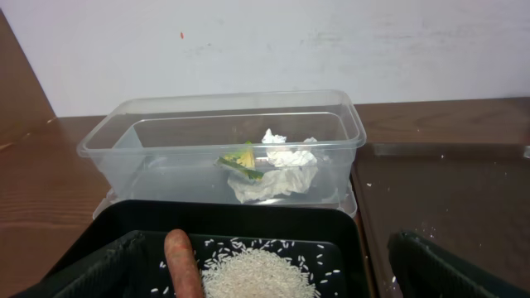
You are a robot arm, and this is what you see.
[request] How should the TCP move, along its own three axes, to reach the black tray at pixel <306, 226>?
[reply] The hand-frame displacement from the fingertips to the black tray at pixel <306, 226> is 43 mm to the right, 128 mm down and 150 mm forward.
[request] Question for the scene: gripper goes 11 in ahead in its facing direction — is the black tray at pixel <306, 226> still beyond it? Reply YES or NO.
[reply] NO
